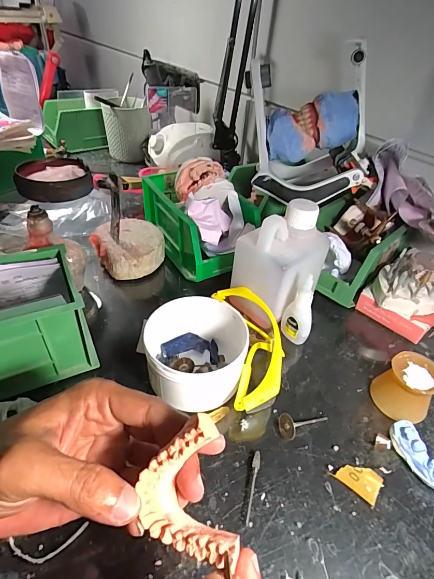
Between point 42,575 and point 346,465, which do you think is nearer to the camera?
point 42,575

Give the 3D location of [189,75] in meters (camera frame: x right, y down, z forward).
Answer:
(-0.061, -0.469, 0.741)

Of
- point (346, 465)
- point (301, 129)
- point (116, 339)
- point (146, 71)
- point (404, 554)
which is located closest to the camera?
point (404, 554)

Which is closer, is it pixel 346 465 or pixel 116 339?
pixel 346 465

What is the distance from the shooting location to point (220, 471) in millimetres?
272

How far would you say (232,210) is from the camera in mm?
412

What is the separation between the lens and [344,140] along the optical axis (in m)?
0.432

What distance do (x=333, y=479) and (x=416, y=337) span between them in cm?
19.4

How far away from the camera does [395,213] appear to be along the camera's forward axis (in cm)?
40.9

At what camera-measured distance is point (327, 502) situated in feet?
0.854

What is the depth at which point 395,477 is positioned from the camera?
0.275 m

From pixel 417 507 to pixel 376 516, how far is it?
0.035m

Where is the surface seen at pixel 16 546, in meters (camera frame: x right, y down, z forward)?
(-0.134, 0.172, 0.226)

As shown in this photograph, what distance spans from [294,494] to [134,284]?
295mm

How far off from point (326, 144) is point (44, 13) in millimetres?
808

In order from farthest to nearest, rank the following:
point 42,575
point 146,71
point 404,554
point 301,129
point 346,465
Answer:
point 146,71
point 301,129
point 346,465
point 404,554
point 42,575

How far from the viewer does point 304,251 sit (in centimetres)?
34.9

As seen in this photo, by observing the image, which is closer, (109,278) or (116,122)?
(109,278)

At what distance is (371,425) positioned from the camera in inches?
12.22

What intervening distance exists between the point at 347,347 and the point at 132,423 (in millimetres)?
264

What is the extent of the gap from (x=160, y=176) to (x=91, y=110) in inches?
14.41

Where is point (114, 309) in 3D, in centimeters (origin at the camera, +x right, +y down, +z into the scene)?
(-12.1, 2.4, 39.9)

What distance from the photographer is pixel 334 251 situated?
16.40 inches
